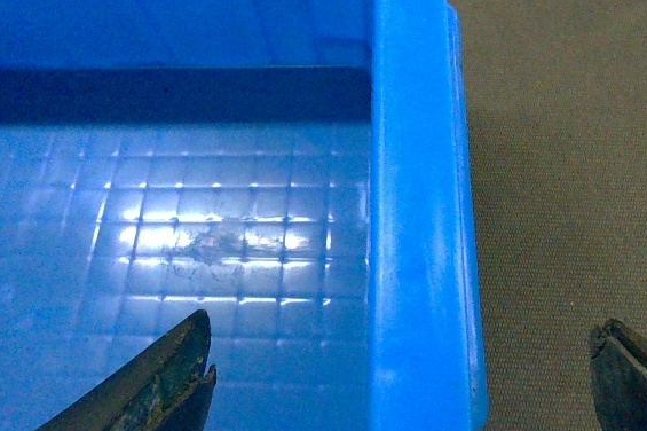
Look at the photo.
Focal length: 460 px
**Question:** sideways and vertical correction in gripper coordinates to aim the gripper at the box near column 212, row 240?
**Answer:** Left: 0.091m, down: 0.066m

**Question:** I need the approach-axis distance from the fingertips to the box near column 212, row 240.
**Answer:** 0.134m

